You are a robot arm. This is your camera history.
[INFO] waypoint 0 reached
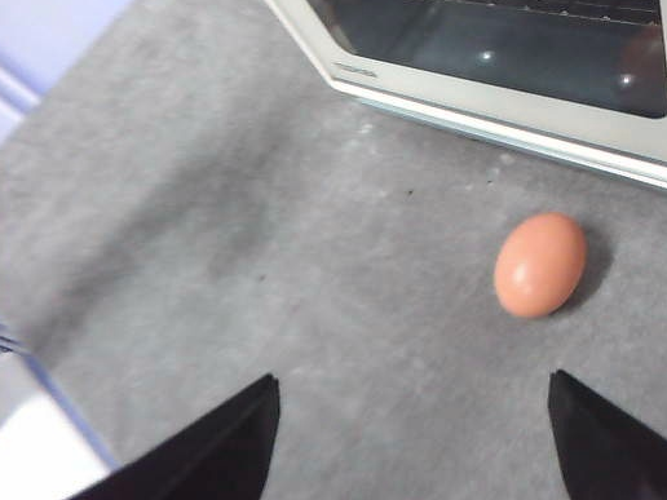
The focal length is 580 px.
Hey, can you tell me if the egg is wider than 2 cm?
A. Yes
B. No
A.
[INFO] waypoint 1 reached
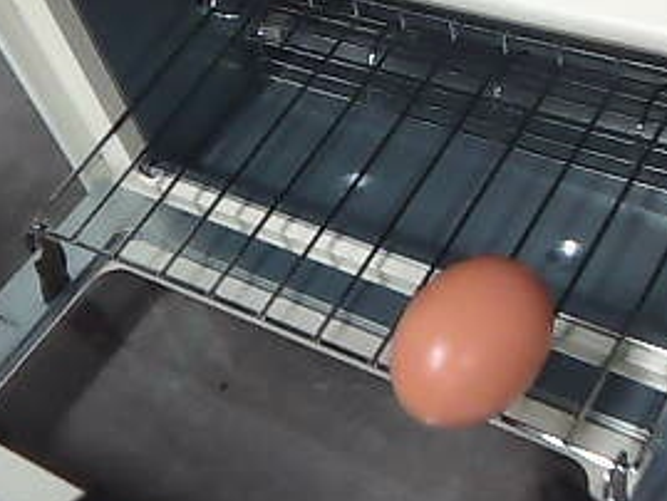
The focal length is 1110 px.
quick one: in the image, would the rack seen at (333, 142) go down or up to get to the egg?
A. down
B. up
A.
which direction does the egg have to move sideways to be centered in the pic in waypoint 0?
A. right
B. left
B.
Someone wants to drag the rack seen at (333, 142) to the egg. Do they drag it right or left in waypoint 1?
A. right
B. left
A.
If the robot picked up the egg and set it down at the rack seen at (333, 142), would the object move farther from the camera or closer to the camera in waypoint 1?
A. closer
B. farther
B.
